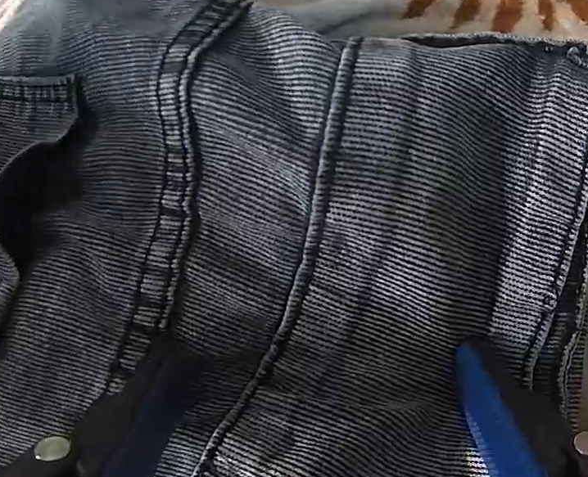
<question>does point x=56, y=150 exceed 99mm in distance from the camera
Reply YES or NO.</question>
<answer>YES</answer>
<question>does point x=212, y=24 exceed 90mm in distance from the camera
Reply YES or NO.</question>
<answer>YES</answer>
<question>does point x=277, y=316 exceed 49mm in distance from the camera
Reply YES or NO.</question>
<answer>YES</answer>
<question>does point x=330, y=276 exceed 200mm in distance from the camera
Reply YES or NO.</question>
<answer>NO</answer>
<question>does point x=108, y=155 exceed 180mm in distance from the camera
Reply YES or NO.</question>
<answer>NO</answer>
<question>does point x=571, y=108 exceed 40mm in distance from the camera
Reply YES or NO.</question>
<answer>YES</answer>
